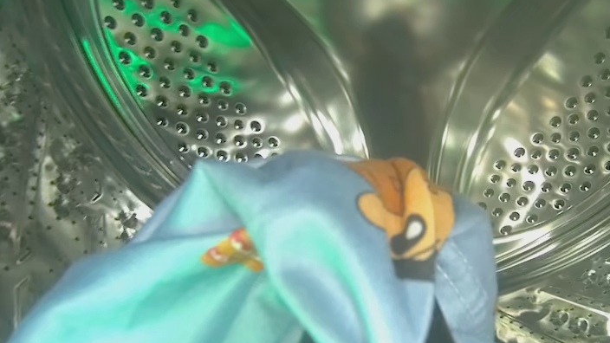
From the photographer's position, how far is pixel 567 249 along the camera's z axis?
29.9 centimetres

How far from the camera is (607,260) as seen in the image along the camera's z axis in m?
0.277

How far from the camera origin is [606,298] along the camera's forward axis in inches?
10.44

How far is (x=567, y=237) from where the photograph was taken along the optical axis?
29.8 cm
